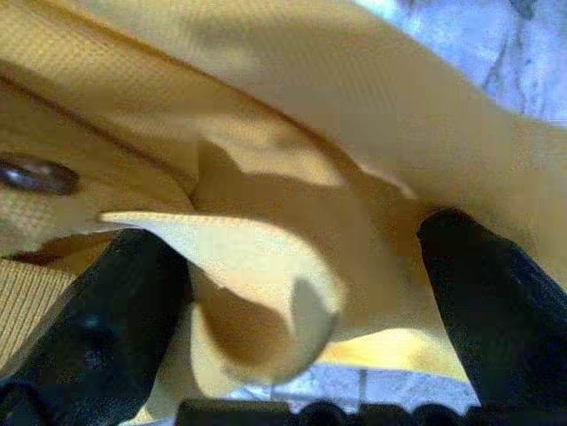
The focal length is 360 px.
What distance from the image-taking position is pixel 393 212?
93 mm

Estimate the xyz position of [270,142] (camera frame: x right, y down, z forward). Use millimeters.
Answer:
(-3, -14, 78)

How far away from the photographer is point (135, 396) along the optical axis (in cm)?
6.8

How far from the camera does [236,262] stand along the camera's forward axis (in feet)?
0.229

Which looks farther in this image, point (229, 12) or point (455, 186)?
point (455, 186)

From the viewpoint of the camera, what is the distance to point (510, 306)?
0.065 meters

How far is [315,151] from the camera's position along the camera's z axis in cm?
8.1

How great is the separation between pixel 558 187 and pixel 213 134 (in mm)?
85

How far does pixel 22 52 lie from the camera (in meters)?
0.061

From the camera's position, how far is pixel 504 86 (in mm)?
839

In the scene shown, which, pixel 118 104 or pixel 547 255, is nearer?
pixel 118 104

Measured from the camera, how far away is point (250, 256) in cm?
6.8

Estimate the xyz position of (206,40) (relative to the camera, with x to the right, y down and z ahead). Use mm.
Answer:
(-14, -29, 62)

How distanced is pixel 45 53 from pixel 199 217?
0.126 feet

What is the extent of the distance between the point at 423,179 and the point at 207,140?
5.2cm

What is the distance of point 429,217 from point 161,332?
0.226 ft

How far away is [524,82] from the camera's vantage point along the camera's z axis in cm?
80.8

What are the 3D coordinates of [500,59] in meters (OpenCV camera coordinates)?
(0.521, -0.360, 0.856)
